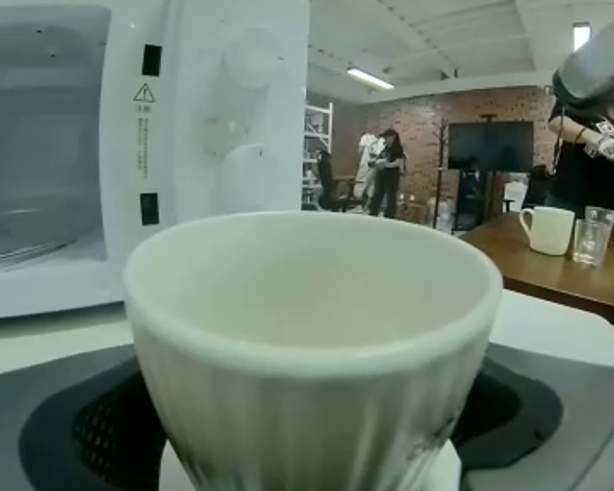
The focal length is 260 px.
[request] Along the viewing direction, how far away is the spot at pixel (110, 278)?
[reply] 15.7 cm
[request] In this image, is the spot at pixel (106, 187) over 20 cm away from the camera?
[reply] no
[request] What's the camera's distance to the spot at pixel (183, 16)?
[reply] 11.7 cm
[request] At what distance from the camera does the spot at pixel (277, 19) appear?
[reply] 14.7 cm
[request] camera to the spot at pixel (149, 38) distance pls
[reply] 12.2 cm
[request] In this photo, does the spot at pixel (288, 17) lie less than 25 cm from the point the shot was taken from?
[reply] yes
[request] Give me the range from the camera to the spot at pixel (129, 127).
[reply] 13.7 cm
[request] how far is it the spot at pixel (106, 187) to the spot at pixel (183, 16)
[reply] 12.2 cm
